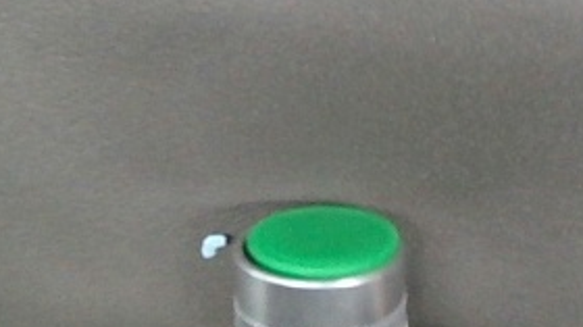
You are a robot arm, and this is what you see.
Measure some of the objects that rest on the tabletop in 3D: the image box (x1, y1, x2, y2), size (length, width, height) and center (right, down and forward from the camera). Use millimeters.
- green push button switch: [246, 204, 402, 281]; [22, 4, 26]; [5, 10, 129] mm

